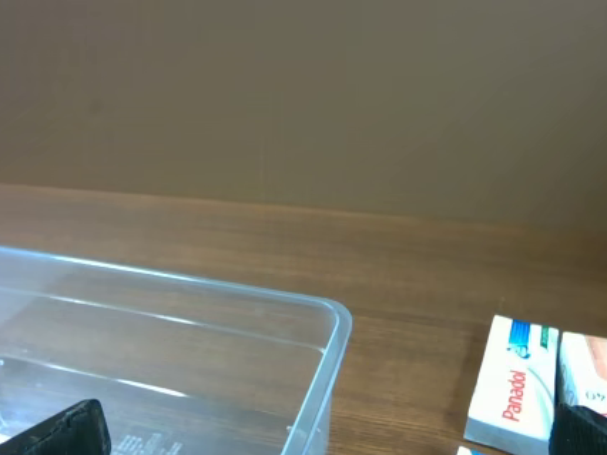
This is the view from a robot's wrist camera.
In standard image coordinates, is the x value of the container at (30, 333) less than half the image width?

Yes.

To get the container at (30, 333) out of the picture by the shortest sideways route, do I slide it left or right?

Left.

